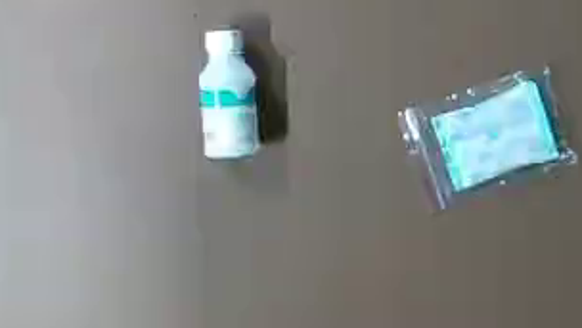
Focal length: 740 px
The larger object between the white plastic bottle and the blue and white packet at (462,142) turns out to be the blue and white packet.
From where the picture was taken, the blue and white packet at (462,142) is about 61.5 cm away.
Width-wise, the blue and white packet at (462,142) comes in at 8.2 cm.
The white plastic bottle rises 4.5 cm from the table.
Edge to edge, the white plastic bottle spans 4.0 cm.
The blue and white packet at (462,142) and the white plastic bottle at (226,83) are 20.0 cm apart.
